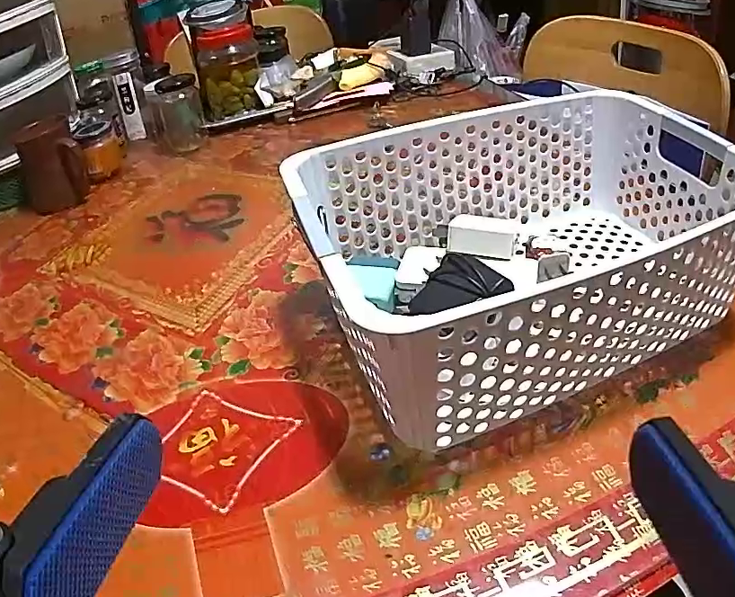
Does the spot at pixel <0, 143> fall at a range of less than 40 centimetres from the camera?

No.

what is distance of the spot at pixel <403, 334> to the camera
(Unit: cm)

23 centimetres.

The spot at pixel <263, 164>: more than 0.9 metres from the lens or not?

No.

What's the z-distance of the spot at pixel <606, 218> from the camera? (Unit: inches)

19 inches.

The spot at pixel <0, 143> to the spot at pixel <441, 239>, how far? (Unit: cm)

66 centimetres.

